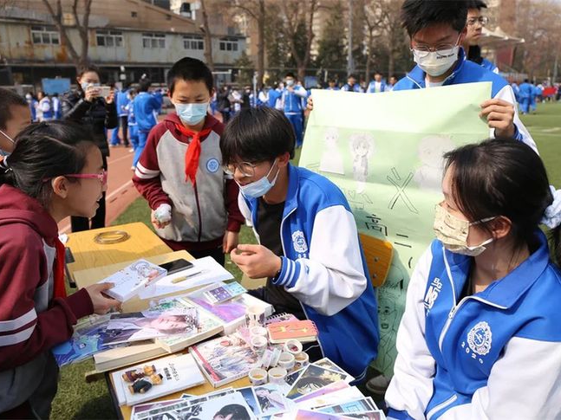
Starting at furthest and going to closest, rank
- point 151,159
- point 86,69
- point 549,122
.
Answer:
point 549,122 → point 86,69 → point 151,159

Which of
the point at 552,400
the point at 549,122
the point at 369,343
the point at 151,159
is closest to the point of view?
the point at 552,400

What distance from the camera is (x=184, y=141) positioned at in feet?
9.50

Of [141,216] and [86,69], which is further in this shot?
[141,216]

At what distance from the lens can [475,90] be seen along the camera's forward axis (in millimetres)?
1961

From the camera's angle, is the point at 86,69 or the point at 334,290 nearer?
the point at 334,290

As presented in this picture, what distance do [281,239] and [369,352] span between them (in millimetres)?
693

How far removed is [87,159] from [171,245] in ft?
4.54

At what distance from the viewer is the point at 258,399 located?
141cm

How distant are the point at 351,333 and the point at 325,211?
591 mm

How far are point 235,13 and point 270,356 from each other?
104 ft

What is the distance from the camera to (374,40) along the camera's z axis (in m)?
44.9

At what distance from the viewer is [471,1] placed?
3.01 m

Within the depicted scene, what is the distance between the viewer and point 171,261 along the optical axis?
7.96 ft

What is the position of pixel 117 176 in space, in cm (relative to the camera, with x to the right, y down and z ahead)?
(-350, -72, 943)

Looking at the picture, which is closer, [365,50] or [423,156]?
[423,156]

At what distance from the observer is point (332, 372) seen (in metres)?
1.56

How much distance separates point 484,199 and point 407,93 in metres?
0.92

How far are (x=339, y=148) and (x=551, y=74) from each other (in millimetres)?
63346

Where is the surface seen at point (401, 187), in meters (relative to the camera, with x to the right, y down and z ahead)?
(0.62, -0.11, 2.28)

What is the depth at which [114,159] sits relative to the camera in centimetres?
1155

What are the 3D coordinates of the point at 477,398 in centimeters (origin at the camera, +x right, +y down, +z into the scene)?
(65, 62, 148)

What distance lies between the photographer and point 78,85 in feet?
16.9
